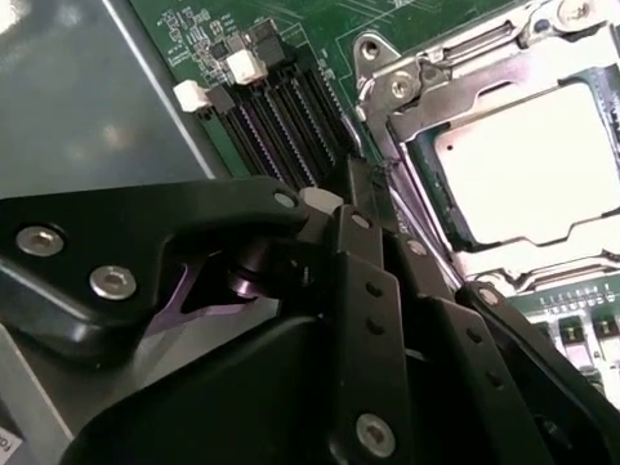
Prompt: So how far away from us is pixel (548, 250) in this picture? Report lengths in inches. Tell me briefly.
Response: Pixel (548, 250) sits 5.9 in from the camera.

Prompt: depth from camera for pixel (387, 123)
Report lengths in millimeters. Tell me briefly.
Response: Looking through the camera, pixel (387, 123) is about 148 mm away.

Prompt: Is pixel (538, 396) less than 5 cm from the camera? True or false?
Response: False.

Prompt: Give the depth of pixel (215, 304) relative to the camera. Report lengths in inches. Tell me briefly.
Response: Along the camera's viewing axis, pixel (215, 304) is 4.6 in out.

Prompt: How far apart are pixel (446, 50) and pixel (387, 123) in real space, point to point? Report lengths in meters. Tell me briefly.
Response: The real-world distance between pixel (446, 50) and pixel (387, 123) is approximately 0.026 m.

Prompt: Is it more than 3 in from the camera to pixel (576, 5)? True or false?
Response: True.

